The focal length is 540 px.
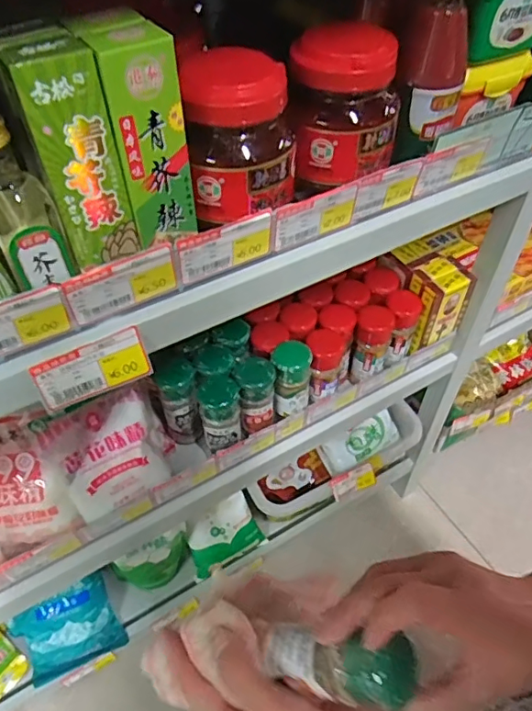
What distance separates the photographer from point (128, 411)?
1.667 ft

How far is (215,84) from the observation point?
312 millimetres

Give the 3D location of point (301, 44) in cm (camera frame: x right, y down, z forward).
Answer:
(2.3, -20.4, 35.4)

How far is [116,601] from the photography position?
0.75m

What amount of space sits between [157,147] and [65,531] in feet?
1.23

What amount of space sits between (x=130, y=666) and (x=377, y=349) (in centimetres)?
59.5

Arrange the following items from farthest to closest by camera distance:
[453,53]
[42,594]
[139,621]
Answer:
1. [139,621]
2. [42,594]
3. [453,53]

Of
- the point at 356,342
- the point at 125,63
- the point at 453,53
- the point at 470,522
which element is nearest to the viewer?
the point at 125,63

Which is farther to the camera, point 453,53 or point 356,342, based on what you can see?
point 356,342

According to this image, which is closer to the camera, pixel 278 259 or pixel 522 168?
pixel 278 259

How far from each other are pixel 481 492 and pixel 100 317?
865mm

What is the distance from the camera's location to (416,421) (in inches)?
32.03

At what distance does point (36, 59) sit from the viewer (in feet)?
0.81

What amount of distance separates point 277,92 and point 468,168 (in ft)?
0.65

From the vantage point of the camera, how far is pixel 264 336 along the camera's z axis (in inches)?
22.53

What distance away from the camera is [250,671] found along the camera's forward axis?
0.30 m

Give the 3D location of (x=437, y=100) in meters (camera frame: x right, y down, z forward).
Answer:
(0.124, -0.184, 0.389)

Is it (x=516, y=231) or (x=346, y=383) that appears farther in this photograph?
(x=346, y=383)

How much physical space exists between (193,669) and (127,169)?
29.9 centimetres

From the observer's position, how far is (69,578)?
1.746ft

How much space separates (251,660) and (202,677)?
0.04 meters

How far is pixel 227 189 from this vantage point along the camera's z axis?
0.34 metres

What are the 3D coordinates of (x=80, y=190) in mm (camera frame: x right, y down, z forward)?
(-99, -88, 289)
